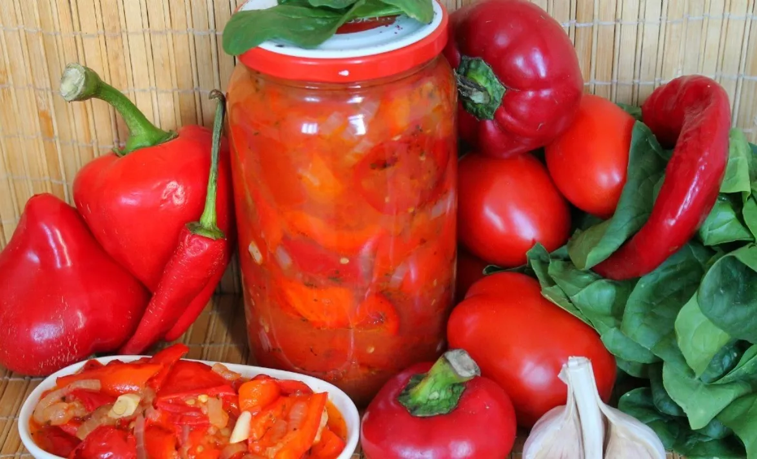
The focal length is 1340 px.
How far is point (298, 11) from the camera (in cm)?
48.0
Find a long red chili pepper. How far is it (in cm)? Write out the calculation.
Position in the image: (186, 260)
Endpoints: (140, 351), (222, 95)
Size in the image = sqrt((222 - 140)^2 + (351 - 95)^2) = 269 px
True size ≈ 10.7 cm
Depth = focal length * true size / size in the image = 1340 * 10.7 / 269 = 53.3 cm
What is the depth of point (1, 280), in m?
0.542
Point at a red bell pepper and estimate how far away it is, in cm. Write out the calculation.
Position in the image: (147, 186)
Endpoints: (88, 68), (204, 304)
Size in the image = sqrt((204 - 88)^2 + (304 - 68)^2) = 263 px
True size ≈ 10.5 cm
Depth = focal length * true size / size in the image = 1340 * 10.5 / 263 = 53.5 cm
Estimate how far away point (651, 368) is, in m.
0.523
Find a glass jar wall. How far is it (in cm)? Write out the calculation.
Position in the image: (346, 220)
Endpoints: (343, 84), (358, 402)
Size in the image = sqrt((358 - 343)^2 + (402 - 84)^2) = 318 px
True size ≈ 11.9 cm
Depth = focal length * true size / size in the image = 1340 * 11.9 / 318 = 50.1 cm
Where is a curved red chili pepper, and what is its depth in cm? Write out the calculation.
Position in the image: (684, 172)
Endpoints: (645, 273), (708, 78)
Size in the image = sqrt((708 - 645)^2 + (273 - 78)^2) = 205 px
True size ≈ 7.6 cm
Depth = focal length * true size / size in the image = 1340 * 7.6 / 205 = 49.7 cm
